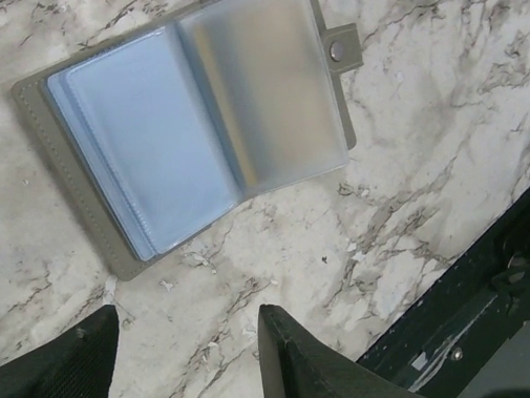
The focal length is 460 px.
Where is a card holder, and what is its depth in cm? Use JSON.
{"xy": [188, 116], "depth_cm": 22.3}
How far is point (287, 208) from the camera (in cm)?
28.1
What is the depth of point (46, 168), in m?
0.21
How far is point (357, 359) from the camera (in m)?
0.34
